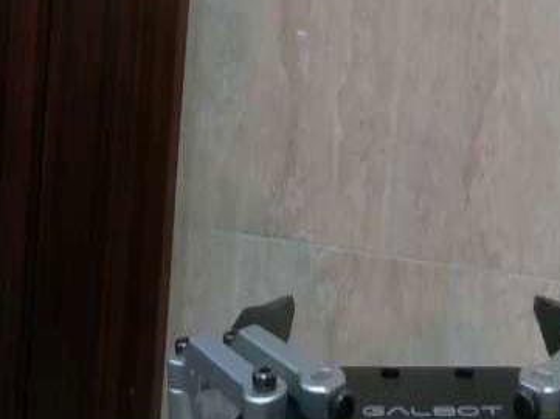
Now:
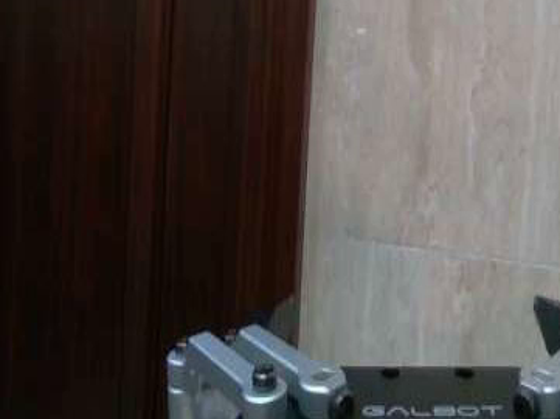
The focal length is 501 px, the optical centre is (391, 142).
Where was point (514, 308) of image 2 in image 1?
[373, 297]
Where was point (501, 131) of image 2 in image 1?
[365, 132]
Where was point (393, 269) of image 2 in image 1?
[261, 259]
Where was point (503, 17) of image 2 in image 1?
[368, 25]
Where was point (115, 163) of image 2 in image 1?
out of view
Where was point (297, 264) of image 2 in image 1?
[164, 254]
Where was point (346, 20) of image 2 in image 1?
[219, 19]
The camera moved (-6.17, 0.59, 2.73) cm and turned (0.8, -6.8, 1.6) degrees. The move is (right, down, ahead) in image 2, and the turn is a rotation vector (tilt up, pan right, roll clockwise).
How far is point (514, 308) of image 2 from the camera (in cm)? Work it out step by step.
Match in image 1: (373, 297)
Lens distortion: small, but non-square pixels can throw off triangulation
Depth by eye: about 41.1 cm
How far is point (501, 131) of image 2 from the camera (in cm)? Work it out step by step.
Match in image 1: (365, 132)
Lens distortion: small
With the camera's turn undone = (365, 132) rotated by (-0.8, 6.8, -1.6) degrees = (424, 139)
Disparity in x = 424 - 501 = -77 px
Pixels from centre = 424 - 391 = 33 px
Depth = (focal length * move right - pixels from centre * move ahead) / disparity = (501 * (-6.17) - 33 * 2.73) / (-77) = (-3091.17 - 90.09) / (-77) = -3181.26 / (-77) = 41.3 cm
